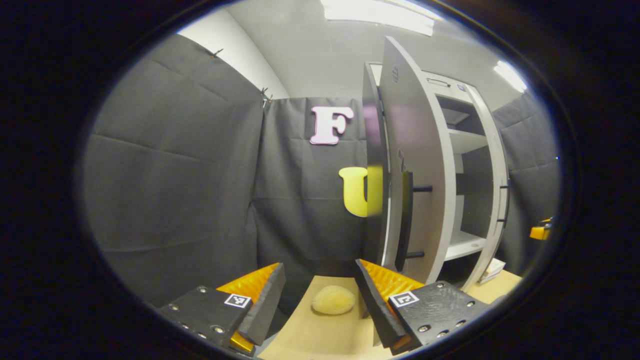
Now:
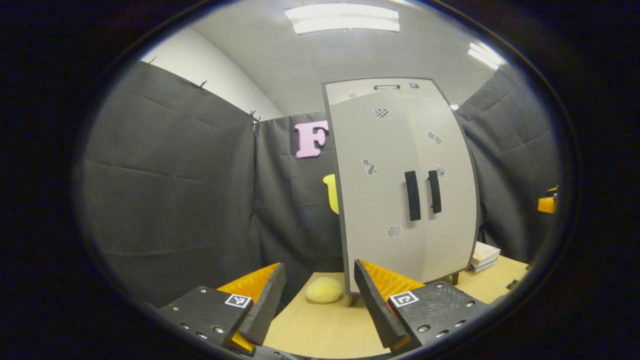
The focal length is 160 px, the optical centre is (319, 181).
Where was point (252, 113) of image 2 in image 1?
[264, 90]
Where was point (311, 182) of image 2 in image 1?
[325, 173]
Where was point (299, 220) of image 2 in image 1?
[306, 216]
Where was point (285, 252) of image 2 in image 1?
[285, 252]
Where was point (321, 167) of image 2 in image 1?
[337, 158]
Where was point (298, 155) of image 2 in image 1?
[312, 140]
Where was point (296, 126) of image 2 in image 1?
[313, 108]
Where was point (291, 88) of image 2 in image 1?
[308, 72]
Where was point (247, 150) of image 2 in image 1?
[253, 128]
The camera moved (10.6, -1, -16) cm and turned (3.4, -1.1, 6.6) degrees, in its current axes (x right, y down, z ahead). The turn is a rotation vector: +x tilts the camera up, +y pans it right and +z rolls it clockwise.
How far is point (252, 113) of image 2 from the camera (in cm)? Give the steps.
Match in image 1: (264, 90)
Lens distortion: too large to triangulate
Depth by eye ≈ 127.1 cm
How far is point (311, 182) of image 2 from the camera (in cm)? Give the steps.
Match in image 1: (325, 173)
Lens distortion: small
Corrected for the turn = (325, 173) rotated by (-3.4, 1.1, -6.6) degrees = (328, 182)
Disparity in x = 328 − 311 = 17 px
Pixels from centre = 328 − 319 = 9 px
Depth = (focal length × move right − pixels from centre × move ahead) ÷ disparity = (160 × 10.6 − 9 × (-16)) ÷ 17 = (1696 − (-144)) ÷ 17 = 1840 ÷ 17 = 108.2 cm
